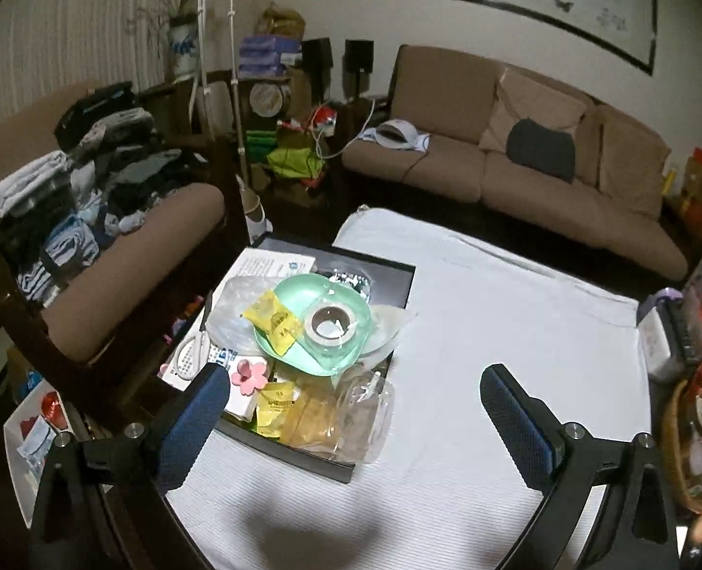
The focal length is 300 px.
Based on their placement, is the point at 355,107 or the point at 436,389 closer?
the point at 436,389

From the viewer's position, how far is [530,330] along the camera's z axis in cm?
54.1

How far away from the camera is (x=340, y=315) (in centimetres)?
36.5

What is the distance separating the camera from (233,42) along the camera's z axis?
0.874 metres

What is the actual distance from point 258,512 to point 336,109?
4.783ft

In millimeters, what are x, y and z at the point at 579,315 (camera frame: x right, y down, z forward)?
(545, 76, 566)

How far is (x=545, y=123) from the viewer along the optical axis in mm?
1141

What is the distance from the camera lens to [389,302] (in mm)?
444

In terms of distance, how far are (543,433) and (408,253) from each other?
652mm

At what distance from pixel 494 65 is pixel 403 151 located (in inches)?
32.62

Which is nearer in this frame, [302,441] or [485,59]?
[302,441]

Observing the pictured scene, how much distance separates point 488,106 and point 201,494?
184.0 centimetres

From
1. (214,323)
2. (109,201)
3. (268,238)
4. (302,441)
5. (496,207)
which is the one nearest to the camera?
(302,441)

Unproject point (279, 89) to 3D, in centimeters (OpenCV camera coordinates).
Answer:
(-41.8, -113.9, 145.5)

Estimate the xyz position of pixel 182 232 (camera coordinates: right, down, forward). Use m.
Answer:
(-0.495, -0.154, 0.776)

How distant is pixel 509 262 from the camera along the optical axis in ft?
2.257

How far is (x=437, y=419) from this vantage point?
0.420m

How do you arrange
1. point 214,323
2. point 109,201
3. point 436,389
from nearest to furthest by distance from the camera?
point 214,323 < point 436,389 < point 109,201

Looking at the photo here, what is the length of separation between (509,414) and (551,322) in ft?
2.005

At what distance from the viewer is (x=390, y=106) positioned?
1549mm

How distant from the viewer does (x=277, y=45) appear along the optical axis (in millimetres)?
1349

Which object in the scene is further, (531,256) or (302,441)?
(531,256)

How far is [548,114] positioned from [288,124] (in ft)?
4.471
